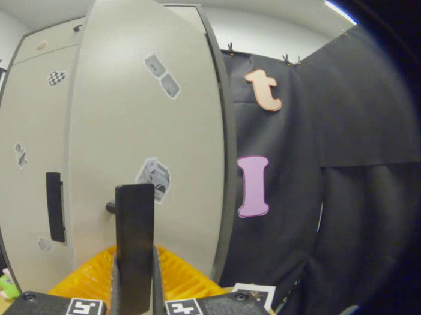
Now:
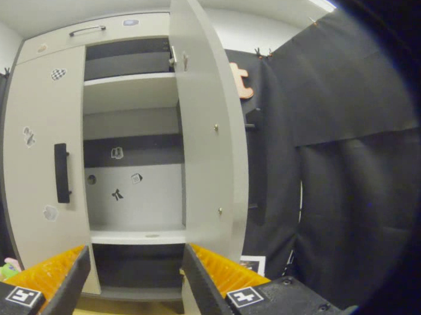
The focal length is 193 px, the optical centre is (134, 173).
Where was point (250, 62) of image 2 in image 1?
[278, 69]
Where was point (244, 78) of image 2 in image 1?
[272, 87]
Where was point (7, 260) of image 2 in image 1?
[5, 271]
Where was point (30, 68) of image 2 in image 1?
[27, 69]
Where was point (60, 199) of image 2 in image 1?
[53, 236]
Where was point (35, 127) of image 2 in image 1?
[27, 144]
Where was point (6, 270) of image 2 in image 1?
[3, 282]
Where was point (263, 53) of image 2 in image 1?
[291, 60]
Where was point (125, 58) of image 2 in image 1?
hidden
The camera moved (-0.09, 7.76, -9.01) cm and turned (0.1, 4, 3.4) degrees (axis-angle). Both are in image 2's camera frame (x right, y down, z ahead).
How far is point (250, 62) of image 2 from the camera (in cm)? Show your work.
Same point in image 1: (278, 69)
Lens distortion: too large to triangulate
Depth by eye ≈ 82.3 cm
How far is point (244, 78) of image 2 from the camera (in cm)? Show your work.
Same point in image 1: (272, 87)
Lens distortion: too large to triangulate
Depth by eye ≈ 83.9 cm
